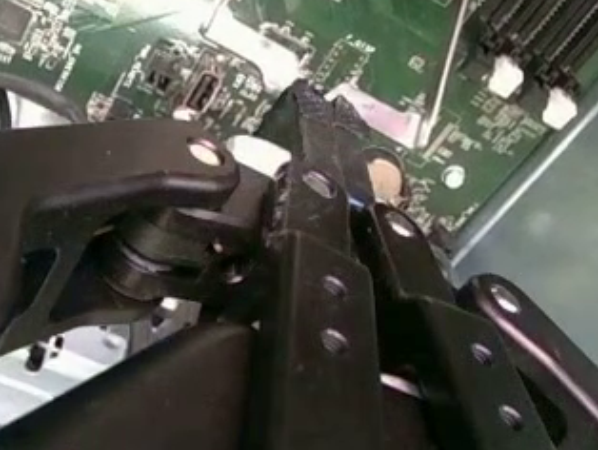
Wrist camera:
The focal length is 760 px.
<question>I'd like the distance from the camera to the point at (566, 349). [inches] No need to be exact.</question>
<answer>5</answer>
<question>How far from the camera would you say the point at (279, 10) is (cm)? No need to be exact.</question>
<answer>22</answer>
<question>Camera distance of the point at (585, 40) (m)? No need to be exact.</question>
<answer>0.22</answer>
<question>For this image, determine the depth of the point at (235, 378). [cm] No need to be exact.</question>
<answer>8</answer>
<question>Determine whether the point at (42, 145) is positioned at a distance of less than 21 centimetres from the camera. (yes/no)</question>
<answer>yes</answer>
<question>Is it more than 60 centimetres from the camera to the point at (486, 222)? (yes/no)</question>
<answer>no</answer>
